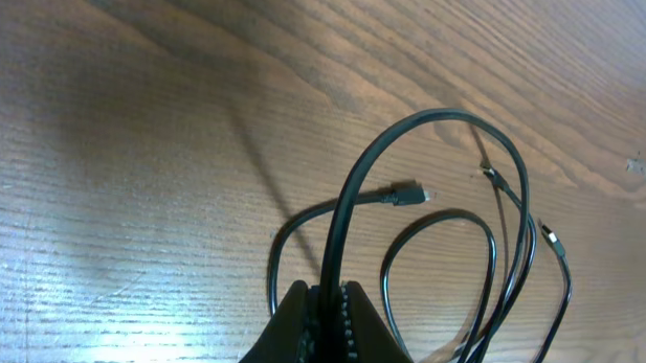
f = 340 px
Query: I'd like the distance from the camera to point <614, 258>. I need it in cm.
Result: 39 centimetres
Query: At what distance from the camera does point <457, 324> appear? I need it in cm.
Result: 26 centimetres
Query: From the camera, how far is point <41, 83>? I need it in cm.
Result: 13 centimetres
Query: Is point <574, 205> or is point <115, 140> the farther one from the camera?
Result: Point <574, 205>
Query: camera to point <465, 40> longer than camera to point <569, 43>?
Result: No
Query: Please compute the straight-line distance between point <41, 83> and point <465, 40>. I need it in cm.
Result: 24 centimetres
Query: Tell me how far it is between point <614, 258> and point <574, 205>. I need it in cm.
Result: 13 centimetres
